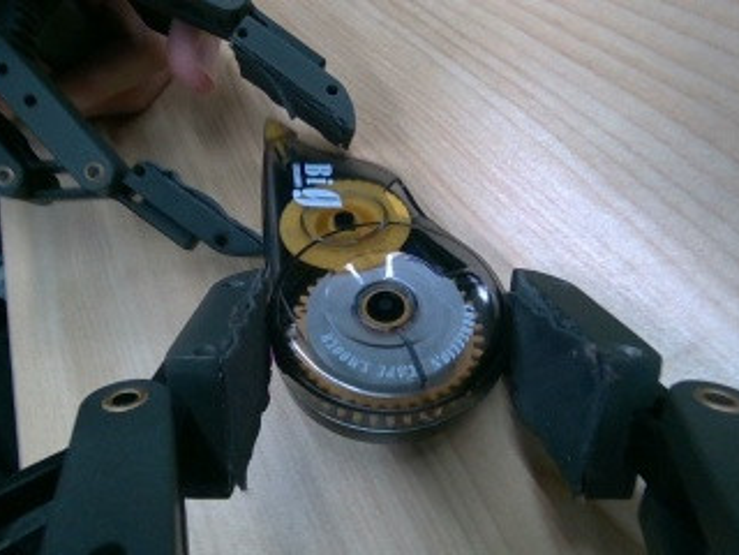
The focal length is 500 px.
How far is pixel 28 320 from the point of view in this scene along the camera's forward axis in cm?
17.8

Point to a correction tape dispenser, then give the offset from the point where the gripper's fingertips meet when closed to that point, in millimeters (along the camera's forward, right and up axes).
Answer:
(379, 317), offset (-24, -2, -1)

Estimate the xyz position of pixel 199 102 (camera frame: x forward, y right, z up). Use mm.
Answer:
(197, -68, 70)

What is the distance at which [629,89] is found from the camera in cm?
12.8

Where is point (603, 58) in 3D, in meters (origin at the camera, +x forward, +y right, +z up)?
(0.135, 0.062, 0.058)

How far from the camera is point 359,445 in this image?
0.373 ft

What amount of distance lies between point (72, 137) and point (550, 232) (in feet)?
0.39

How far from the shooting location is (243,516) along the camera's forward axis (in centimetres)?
11.6

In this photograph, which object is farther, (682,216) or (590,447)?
(682,216)

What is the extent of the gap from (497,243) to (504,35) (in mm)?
71

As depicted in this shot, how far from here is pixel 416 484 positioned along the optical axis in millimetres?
105

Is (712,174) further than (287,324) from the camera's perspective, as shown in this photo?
Yes

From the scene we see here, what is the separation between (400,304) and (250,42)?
86 millimetres

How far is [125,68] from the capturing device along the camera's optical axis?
0.17m

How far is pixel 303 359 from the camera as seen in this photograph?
0.09 metres

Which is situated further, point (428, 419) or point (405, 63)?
point (405, 63)

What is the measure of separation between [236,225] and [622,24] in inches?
4.59

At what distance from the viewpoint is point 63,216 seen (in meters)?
0.20
